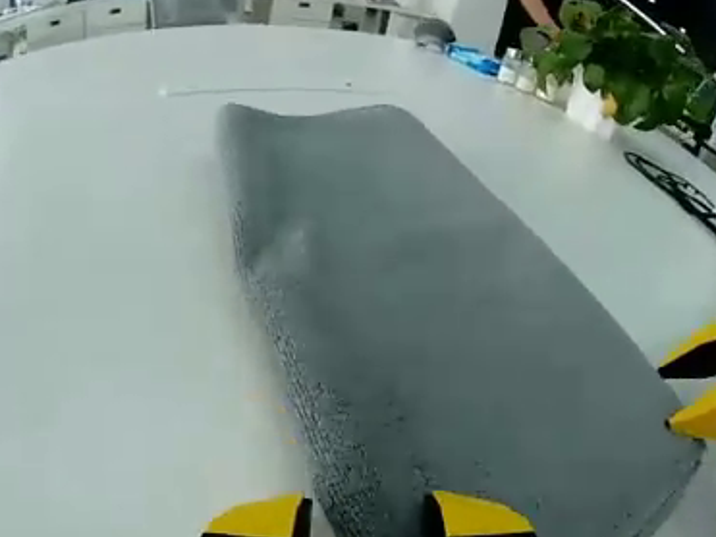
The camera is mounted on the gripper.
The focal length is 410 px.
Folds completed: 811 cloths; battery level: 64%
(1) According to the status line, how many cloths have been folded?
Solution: The status line states that 811 cloths have been folded.
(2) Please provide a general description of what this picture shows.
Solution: The picture shows a gray cloth laid on a white tabletop, with yellow-and-black gripper fingers at the edges and a potted plant, along with several small items, in the background.
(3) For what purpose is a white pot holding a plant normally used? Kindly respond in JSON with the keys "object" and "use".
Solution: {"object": "plant pot", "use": "holding soil and roots so that a plant can grow"}
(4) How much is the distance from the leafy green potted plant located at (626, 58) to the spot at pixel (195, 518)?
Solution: ~870 mm
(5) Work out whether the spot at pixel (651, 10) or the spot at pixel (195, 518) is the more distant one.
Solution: The spot at pixel (651, 10)
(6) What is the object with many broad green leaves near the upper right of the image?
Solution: It is a potted plant.
